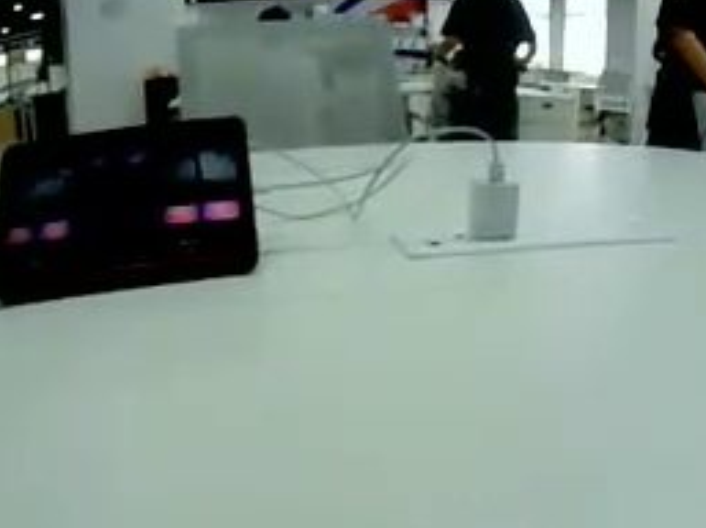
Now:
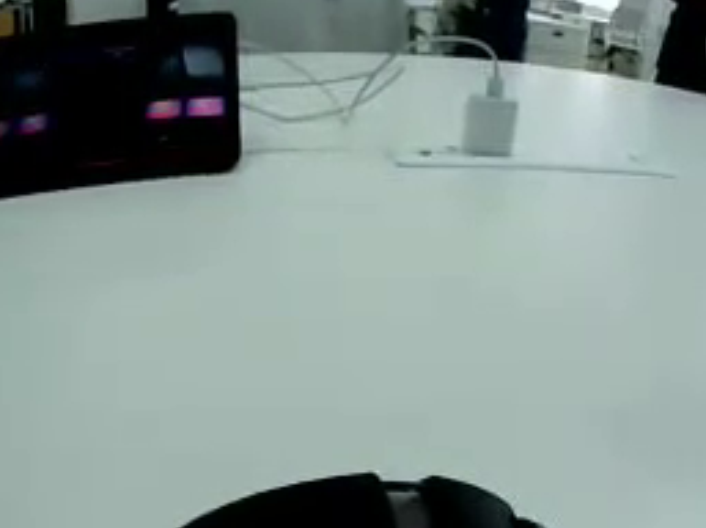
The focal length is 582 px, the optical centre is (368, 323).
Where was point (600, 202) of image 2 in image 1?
[605, 273]
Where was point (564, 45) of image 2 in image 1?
[555, 116]
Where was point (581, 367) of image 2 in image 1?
[602, 434]
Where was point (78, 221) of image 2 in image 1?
[106, 324]
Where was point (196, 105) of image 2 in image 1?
[212, 209]
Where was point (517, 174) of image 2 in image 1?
[525, 254]
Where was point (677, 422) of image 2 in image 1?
[697, 474]
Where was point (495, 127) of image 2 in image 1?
[500, 211]
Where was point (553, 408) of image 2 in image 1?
[579, 475]
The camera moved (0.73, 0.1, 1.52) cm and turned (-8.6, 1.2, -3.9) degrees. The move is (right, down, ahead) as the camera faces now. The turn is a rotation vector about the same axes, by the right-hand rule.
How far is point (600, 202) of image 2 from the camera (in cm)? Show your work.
Same point in image 1: (605, 273)
Lens distortion: too large to triangulate
Depth ≈ 43.6 cm
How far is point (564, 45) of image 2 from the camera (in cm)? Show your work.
Same point in image 1: (555, 116)
Lens distortion: too large to triangulate
Depth ≈ 364.9 cm
